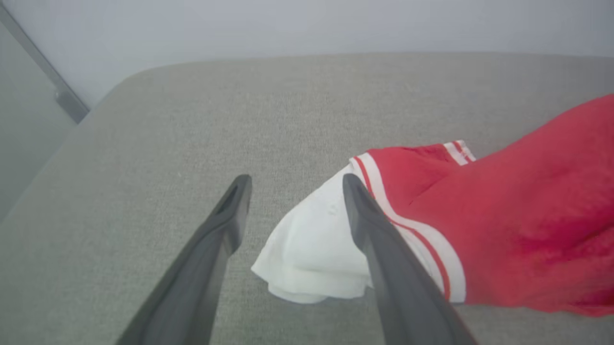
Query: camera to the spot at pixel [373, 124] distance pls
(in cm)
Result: approximately 25.5 centimeters
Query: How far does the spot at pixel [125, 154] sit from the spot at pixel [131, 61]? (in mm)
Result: approximately 451 millimeters
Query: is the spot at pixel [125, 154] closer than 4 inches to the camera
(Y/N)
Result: N
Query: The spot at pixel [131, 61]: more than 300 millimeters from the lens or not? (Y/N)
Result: Y
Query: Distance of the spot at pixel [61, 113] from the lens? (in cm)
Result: approximately 60.1 centimeters
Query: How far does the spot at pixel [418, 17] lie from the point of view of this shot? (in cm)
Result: approximately 48.2 centimeters
